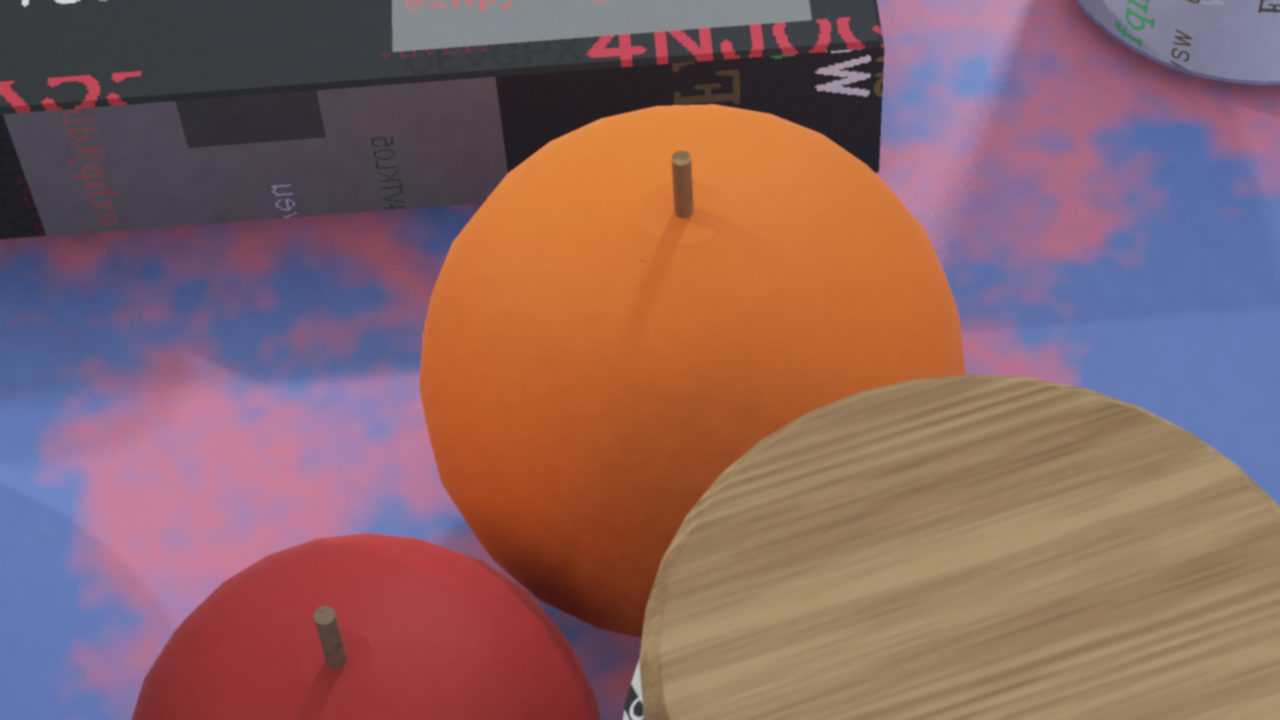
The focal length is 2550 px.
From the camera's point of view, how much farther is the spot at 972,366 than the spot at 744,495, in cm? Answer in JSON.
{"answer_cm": 15}
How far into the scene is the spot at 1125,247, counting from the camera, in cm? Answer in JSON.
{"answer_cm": 41}
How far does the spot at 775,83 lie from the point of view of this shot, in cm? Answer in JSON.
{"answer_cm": 40}
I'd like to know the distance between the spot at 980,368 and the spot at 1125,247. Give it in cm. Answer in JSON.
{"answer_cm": 3}
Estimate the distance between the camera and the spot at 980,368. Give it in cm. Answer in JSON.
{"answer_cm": 39}
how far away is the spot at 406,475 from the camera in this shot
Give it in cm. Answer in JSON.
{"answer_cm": 39}
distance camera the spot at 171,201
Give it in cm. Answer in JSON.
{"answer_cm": 41}
